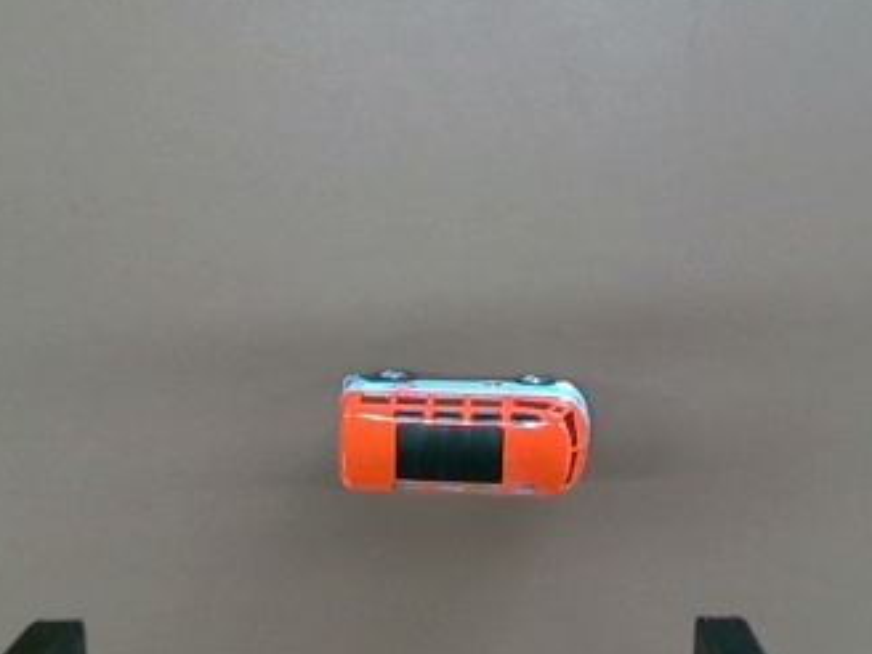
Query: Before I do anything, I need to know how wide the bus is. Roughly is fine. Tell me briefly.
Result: Somewhere near 53mm.
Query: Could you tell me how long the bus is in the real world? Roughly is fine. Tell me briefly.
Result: Around 118mm, longest side.
